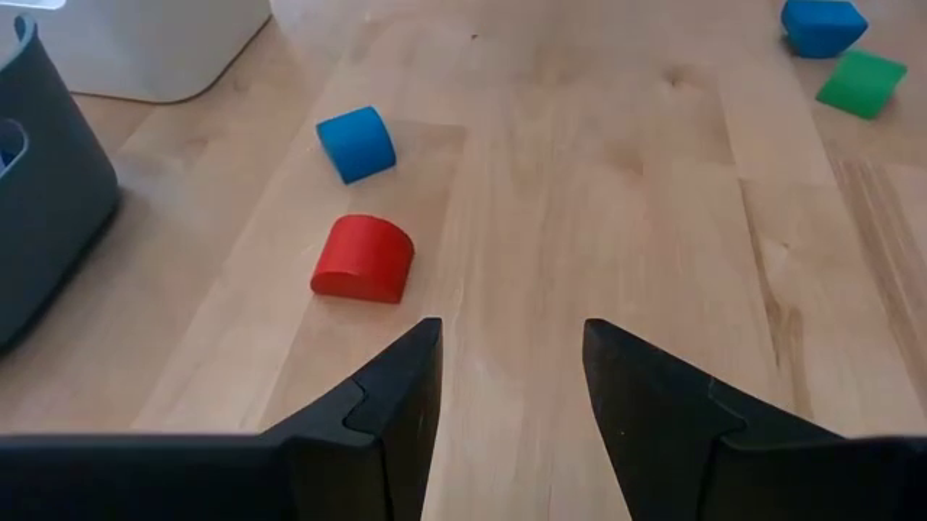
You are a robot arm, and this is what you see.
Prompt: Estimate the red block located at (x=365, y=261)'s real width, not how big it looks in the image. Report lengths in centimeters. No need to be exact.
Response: I'd estimate 4 centimeters.

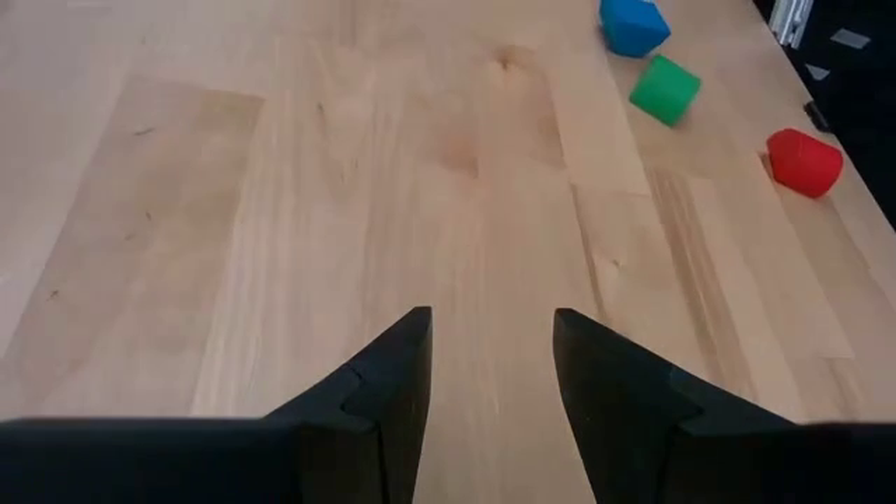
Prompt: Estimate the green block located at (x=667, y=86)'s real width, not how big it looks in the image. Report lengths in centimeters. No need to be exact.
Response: I'd estimate 3 centimeters.

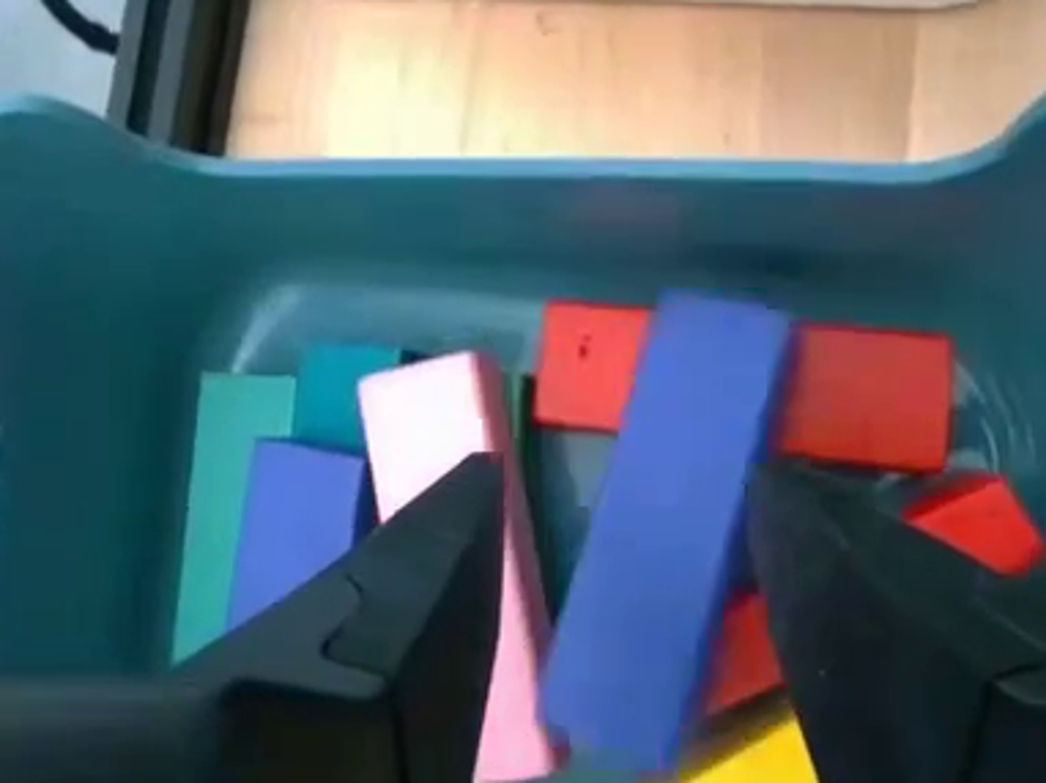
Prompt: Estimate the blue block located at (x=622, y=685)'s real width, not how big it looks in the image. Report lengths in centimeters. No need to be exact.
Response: I'd estimate 2 centimeters.

